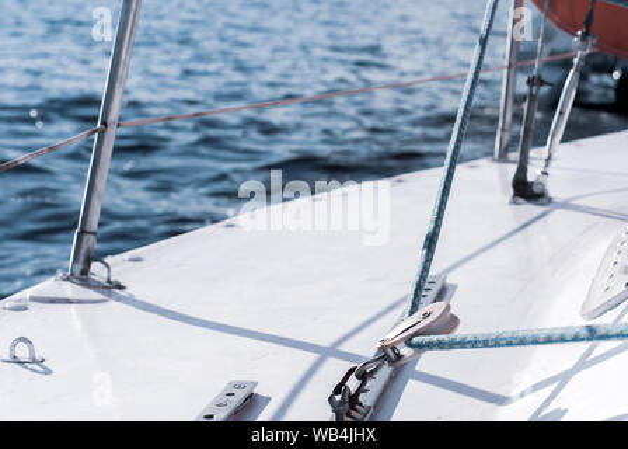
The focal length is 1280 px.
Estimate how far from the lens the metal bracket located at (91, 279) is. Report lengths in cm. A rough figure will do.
~185 cm
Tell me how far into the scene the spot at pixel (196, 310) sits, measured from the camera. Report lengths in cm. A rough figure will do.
~177 cm
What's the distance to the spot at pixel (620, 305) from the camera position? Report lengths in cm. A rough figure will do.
~156 cm
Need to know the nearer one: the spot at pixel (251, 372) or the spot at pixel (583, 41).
The spot at pixel (251, 372)
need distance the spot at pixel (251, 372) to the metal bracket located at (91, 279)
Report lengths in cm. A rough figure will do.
~37 cm
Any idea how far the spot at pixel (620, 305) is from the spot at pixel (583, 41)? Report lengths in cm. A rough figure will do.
~64 cm
